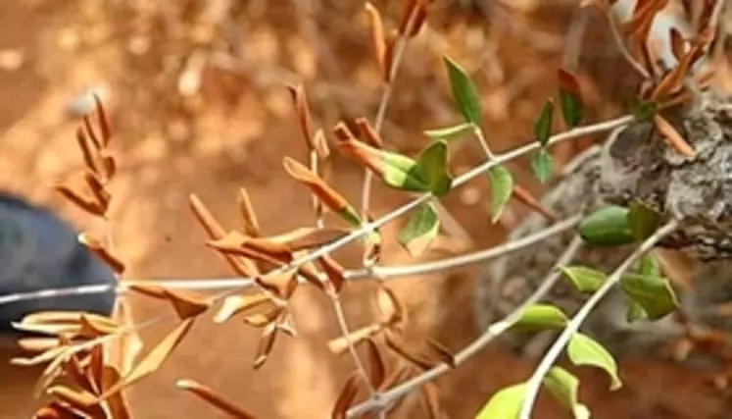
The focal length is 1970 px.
Tell me how far it is between the curled dry leaf @ (152, 359) and the green leaf @ (463, 91). Reply in plain English.
That's roughly 17.4 cm.

The green leaf @ (463, 91) length? Reply in plain English.
around 3.0 cm

What size is the curled dry leaf @ (152, 359) along its longest edge? Reply in plain English.
4.4 cm, roughly.

Give me the depth of the green leaf @ (463, 91). Reply in plain English.
About 79.0 cm from the camera.

